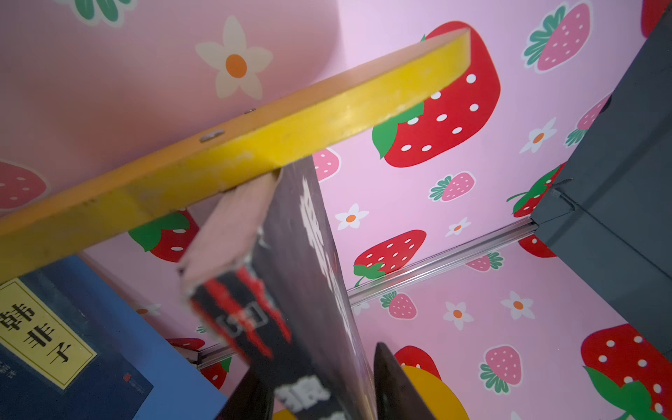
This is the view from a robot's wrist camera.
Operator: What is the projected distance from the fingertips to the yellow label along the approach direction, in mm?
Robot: 75
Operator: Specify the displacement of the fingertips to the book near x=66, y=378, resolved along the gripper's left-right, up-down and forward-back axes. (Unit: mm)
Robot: left: 221 / down: 115 / forward: 64
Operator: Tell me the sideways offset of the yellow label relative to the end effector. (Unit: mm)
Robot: left: 228
